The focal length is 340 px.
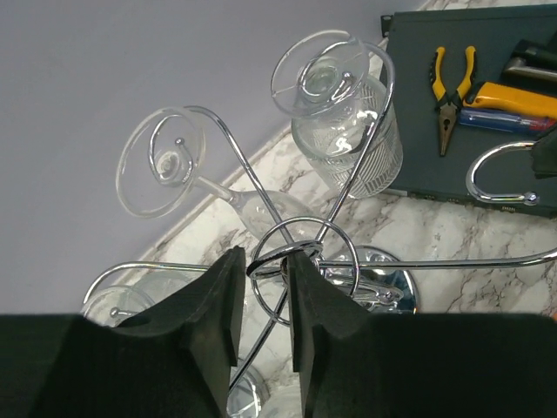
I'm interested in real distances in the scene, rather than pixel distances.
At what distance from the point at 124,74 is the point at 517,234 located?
1.669 feet

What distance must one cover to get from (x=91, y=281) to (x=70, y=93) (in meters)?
0.349

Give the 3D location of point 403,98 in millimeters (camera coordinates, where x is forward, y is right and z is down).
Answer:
(486, 175, -164)

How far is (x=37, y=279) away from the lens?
503 mm

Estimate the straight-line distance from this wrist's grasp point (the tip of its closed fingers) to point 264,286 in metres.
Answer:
0.378

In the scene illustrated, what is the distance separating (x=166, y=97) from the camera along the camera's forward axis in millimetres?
421

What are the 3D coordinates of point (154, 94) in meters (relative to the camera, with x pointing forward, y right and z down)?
(0.409, -0.153, -0.143)

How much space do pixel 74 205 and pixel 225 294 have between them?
437 millimetres

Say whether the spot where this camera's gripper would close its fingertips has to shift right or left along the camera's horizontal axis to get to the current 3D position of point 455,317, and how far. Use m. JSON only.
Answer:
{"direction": "right", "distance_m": 0.024}

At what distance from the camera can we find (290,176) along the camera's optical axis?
1.831 feet

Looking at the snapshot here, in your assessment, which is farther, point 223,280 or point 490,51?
point 490,51

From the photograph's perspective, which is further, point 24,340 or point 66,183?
point 66,183

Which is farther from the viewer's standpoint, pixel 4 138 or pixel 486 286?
pixel 486 286

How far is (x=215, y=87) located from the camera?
45.4 centimetres

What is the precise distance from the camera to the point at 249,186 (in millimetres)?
576

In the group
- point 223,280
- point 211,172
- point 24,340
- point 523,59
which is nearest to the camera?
point 24,340

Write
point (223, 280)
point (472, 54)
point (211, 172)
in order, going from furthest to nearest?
point (211, 172) > point (472, 54) > point (223, 280)

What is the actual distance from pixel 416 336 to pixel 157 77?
1.415ft

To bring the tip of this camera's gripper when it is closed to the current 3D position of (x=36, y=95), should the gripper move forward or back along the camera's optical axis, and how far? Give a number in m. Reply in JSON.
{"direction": "forward", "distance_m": 0.183}

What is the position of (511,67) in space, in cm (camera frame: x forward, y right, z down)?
(42.8, 29.2, -18.5)

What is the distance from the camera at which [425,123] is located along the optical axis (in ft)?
1.526

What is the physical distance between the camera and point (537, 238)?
0.422m

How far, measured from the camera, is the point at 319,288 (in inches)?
3.82

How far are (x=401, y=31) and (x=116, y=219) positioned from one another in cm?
52.2

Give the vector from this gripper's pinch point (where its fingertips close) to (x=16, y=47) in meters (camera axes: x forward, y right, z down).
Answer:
(0.146, -0.225, -0.164)

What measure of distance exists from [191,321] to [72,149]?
1.328 ft

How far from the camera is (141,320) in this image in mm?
74
